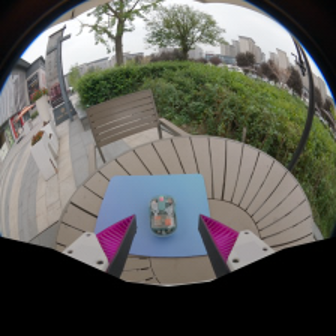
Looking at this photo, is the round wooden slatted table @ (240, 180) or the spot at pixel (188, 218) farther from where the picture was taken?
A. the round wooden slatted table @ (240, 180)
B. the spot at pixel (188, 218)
A.

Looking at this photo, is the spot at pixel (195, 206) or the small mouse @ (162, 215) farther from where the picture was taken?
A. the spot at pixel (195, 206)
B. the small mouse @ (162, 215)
A.

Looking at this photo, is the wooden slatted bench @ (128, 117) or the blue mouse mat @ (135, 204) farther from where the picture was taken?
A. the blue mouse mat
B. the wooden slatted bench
B.

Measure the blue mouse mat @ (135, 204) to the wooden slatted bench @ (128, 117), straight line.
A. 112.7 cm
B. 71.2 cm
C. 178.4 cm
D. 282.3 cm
B.

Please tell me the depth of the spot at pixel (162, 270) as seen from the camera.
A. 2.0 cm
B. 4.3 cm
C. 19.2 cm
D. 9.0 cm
C.

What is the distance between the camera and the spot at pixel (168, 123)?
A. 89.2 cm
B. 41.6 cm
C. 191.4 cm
A.

